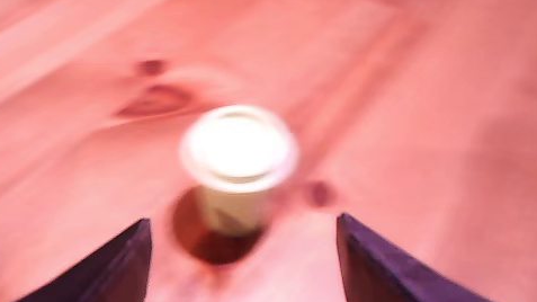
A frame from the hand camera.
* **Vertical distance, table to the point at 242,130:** 1.6 inches
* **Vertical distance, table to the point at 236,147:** 1.6 inches
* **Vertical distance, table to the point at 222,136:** 1.6 inches
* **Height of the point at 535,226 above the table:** 0.0 inches
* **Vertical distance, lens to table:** 6.7 inches
